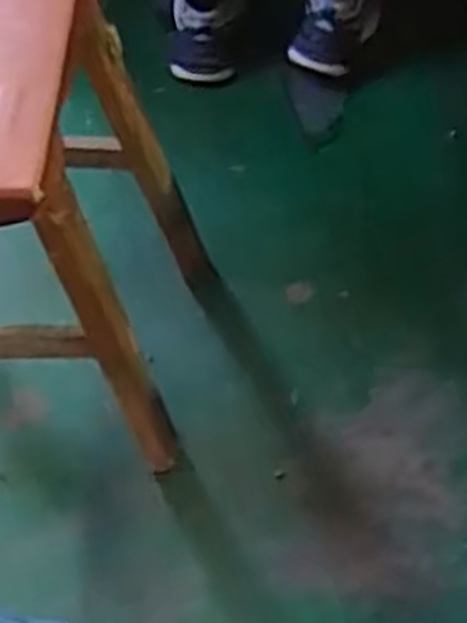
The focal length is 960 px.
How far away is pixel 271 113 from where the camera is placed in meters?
1.428

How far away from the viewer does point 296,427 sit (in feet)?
3.798

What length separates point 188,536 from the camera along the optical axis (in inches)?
42.86

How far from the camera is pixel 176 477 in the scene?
1113 millimetres

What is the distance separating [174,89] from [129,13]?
129mm

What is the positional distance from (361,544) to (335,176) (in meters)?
0.557

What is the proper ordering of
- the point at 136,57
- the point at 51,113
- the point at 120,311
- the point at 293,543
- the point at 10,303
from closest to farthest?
1. the point at 51,113
2. the point at 120,311
3. the point at 293,543
4. the point at 10,303
5. the point at 136,57

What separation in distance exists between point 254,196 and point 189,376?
0.317 m

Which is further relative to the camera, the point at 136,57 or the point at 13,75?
the point at 136,57

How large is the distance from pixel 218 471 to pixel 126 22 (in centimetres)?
70.3

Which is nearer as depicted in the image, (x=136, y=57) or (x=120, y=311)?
(x=120, y=311)

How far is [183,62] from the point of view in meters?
1.443

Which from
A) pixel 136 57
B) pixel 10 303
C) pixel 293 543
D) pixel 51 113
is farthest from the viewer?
pixel 136 57

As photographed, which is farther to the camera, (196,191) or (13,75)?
(196,191)

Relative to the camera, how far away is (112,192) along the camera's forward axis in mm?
1242

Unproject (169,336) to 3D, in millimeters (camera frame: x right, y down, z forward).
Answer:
(-78, 30, 1210)

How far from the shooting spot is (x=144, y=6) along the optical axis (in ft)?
4.690

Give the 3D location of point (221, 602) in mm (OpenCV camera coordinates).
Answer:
(-11, 310, 1050)

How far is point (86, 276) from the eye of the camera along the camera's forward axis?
85.1cm

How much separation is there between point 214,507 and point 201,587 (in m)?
0.091

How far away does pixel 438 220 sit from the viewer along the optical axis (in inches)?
53.39

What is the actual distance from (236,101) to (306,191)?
7.29 inches

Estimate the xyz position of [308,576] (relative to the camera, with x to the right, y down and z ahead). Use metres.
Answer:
(0.084, 0.288, 1.063)
